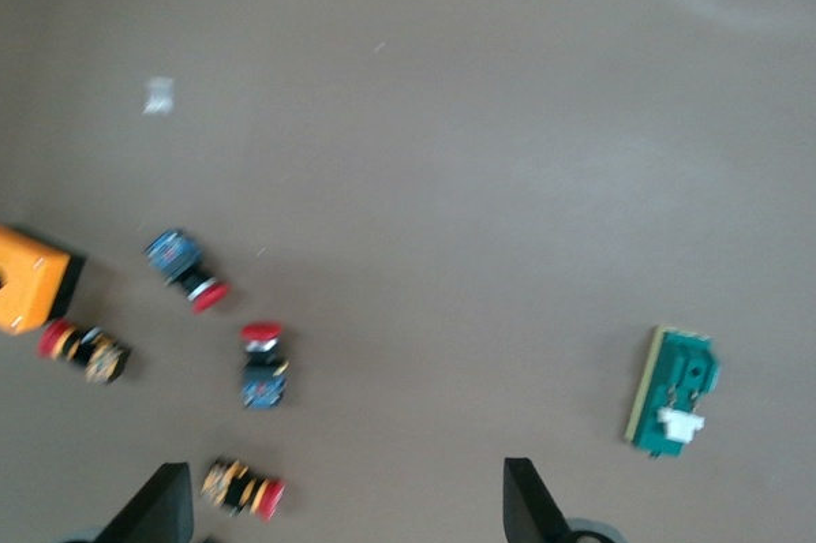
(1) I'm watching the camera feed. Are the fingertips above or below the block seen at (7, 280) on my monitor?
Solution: below
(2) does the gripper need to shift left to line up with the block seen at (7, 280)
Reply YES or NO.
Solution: YES
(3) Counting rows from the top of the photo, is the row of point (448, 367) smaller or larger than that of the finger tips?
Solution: smaller
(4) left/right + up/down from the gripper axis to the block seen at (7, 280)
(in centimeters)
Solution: 32.2 to the left, then 2.8 up
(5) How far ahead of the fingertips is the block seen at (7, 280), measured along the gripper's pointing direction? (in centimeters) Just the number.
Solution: 30.2
